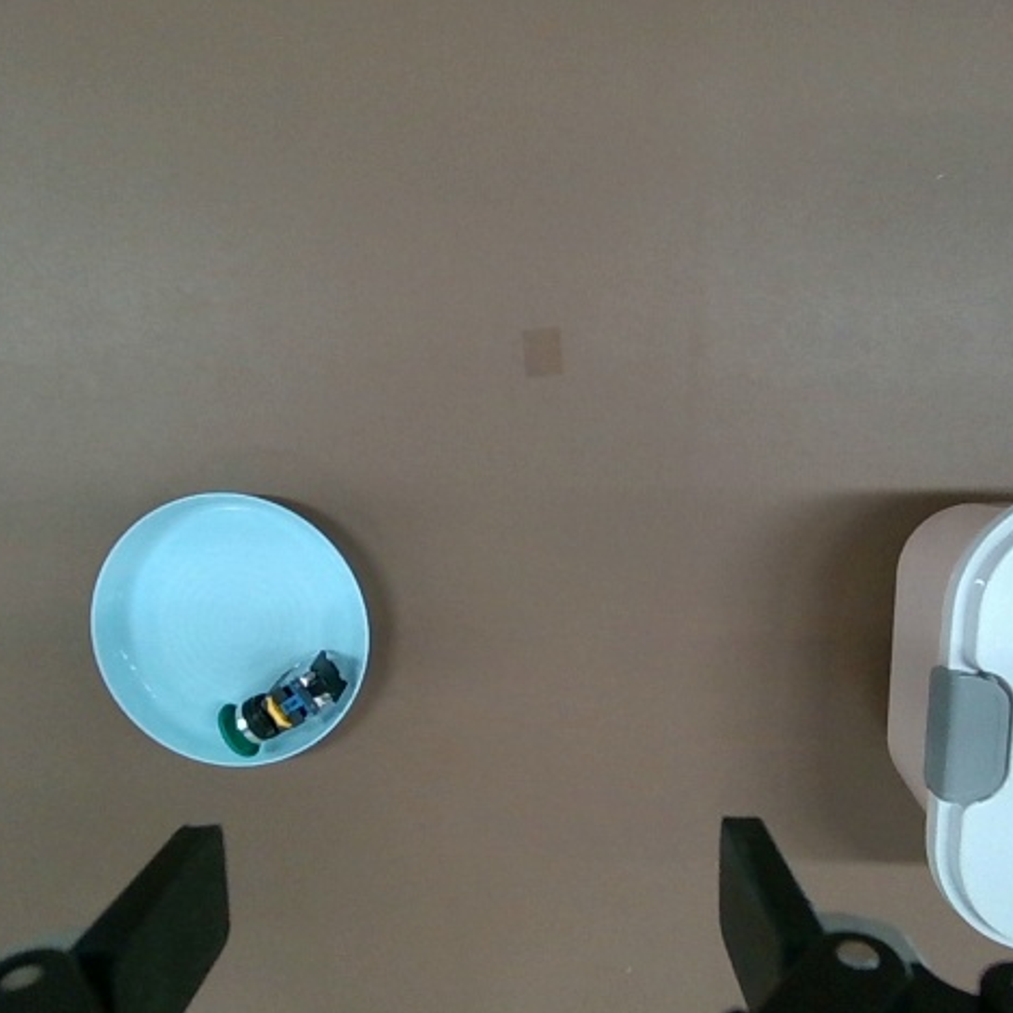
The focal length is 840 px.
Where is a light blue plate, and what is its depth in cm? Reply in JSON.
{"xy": [219, 592], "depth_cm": 56.1}
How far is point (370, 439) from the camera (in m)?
0.545
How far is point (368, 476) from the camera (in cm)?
54.9
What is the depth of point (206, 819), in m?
0.589
